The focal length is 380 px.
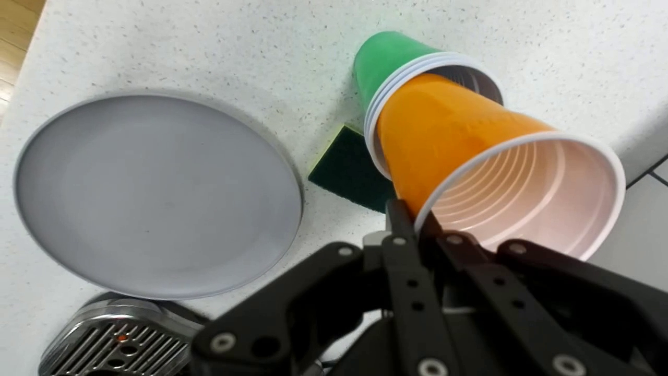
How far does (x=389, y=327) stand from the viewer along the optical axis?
0.298 feet

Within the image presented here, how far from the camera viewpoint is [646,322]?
0.296 feet

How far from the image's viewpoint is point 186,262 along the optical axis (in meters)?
0.449

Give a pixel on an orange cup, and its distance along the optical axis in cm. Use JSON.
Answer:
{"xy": [443, 125], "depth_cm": 16.0}

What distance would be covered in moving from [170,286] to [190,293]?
0.024 metres

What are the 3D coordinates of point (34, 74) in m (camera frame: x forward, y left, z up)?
(0.310, 0.245, 0.092)

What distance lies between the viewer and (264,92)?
0.351m

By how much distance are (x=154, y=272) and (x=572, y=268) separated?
44.2 cm

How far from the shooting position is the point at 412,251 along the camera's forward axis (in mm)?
122

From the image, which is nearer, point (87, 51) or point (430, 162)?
point (430, 162)

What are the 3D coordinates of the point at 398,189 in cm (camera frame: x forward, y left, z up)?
(17.8, -2.9, -0.1)

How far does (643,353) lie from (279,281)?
3.55 inches

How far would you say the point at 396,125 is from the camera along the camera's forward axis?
196 mm

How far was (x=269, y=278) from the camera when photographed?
1.644 feet

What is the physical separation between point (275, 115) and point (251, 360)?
0.304 meters

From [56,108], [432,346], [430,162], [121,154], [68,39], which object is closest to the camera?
[432,346]

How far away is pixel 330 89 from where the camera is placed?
0.361 m

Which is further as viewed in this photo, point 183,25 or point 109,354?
point 109,354
